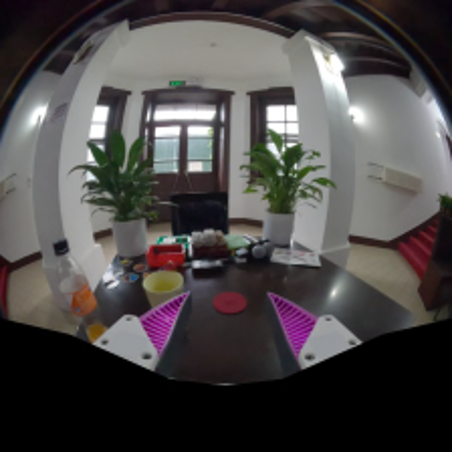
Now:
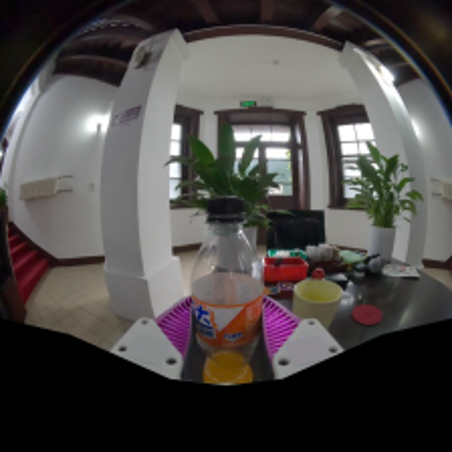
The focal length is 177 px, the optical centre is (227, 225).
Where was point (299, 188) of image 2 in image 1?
[219, 165]
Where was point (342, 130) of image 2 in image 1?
[271, 110]
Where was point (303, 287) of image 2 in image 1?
[155, 277]
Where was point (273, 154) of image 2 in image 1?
[195, 131]
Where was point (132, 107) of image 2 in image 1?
[60, 105]
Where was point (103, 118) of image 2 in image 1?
[43, 109]
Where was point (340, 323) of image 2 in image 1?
[197, 308]
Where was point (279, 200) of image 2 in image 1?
[198, 177]
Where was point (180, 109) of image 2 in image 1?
[110, 91]
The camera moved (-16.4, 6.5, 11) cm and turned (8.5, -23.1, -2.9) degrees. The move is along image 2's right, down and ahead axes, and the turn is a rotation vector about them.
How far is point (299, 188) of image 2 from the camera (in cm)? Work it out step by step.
In image 1: (219, 165)
Lens distortion: too large to triangulate
Depth: about 345.0 cm
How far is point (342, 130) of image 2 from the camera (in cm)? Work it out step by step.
In image 1: (271, 110)
Lens distortion: too large to triangulate
Depth: about 283.4 cm
